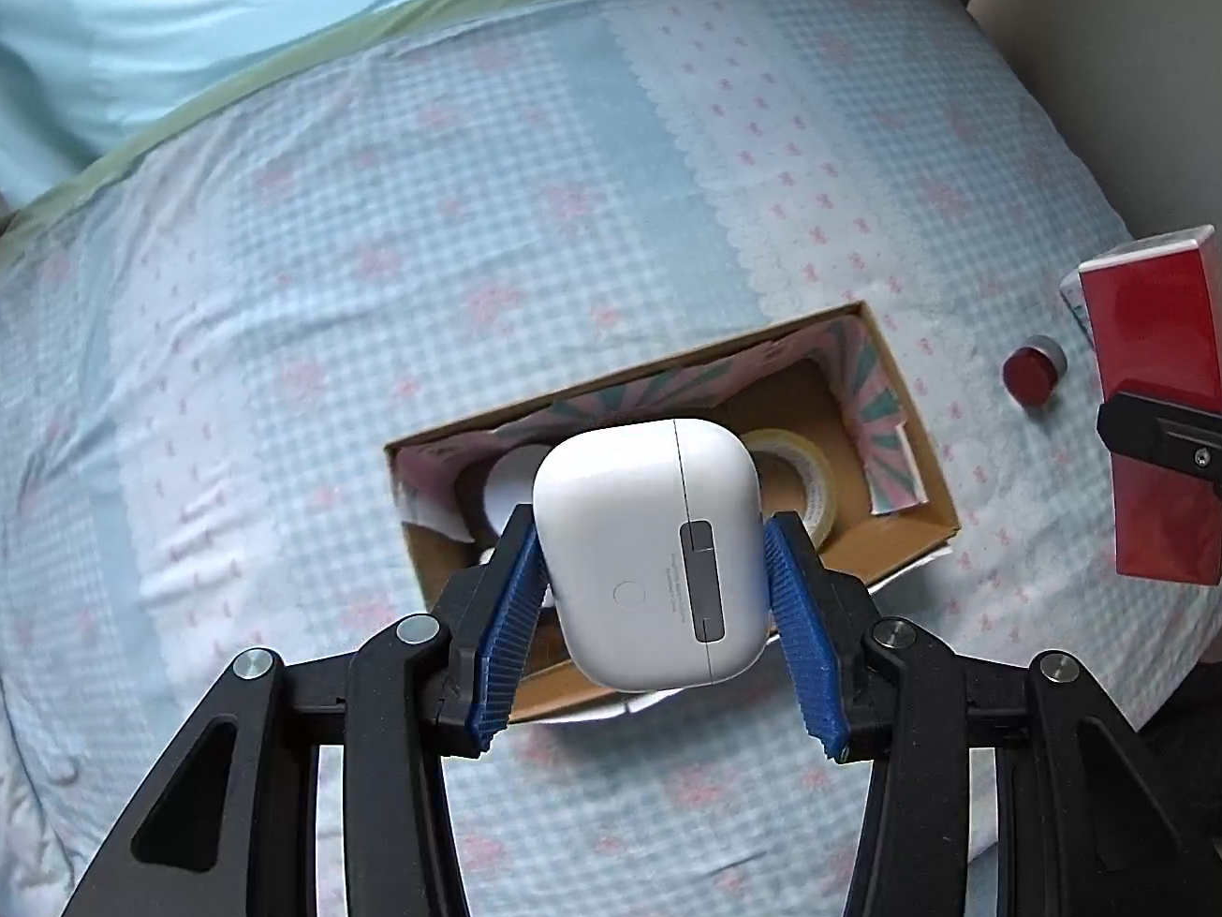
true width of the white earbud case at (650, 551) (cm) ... 3.9
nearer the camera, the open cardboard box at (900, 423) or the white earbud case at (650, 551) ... white earbud case
